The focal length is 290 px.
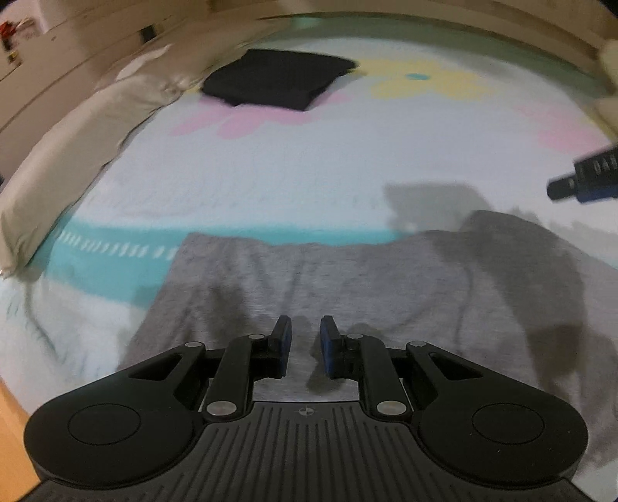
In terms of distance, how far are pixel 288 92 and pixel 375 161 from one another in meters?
0.212

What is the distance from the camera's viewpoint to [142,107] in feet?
1.729

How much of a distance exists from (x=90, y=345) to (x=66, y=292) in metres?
0.103

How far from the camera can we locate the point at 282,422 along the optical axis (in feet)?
0.194

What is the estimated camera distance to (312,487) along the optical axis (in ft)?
0.134

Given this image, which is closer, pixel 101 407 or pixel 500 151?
pixel 101 407

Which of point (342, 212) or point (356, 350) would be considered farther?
point (342, 212)

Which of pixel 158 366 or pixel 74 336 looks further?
pixel 74 336

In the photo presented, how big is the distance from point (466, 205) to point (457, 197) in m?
0.016

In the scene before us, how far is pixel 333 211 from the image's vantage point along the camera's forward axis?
0.296m

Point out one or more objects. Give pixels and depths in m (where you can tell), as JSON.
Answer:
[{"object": "grey pants", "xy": [347, 285]}, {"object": "beige pillow", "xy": [77, 154], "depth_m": 0.406}, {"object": "folded black garment", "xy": [278, 78], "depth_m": 0.452}]

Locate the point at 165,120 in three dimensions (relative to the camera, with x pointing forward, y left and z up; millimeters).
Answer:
(509, 270, 302)

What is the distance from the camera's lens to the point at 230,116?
0.454m

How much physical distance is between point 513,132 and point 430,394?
0.512 m

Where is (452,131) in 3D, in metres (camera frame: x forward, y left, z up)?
(0.364, -0.241, 0.205)

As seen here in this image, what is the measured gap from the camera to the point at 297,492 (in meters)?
0.040

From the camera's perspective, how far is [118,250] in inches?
12.11

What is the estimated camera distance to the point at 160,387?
67mm
